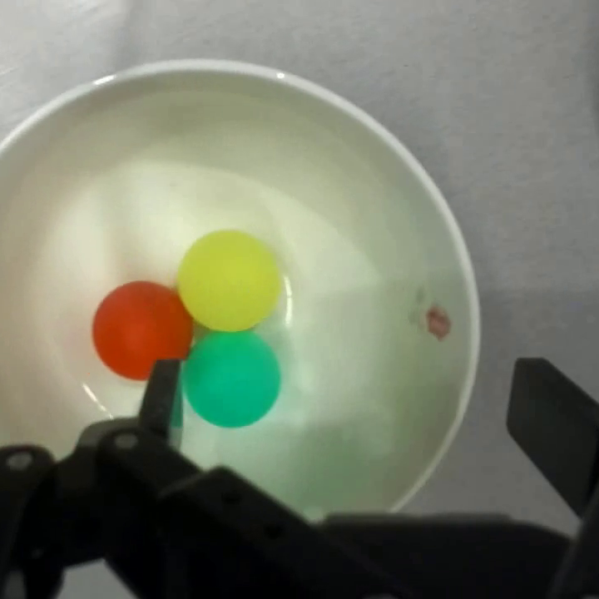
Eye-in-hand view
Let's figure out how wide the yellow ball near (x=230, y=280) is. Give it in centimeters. About 4.0 cm, judging by the image.
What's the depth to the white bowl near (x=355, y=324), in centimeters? Somewhere near 25.1 cm.
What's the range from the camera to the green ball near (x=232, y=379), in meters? About 0.237 m.
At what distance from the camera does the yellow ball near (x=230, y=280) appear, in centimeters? Its depth is about 22.7 cm.
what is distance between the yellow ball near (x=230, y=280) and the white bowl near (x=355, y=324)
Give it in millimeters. My estimate is 59 mm.
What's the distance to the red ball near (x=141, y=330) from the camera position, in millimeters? 228 mm from the camera.
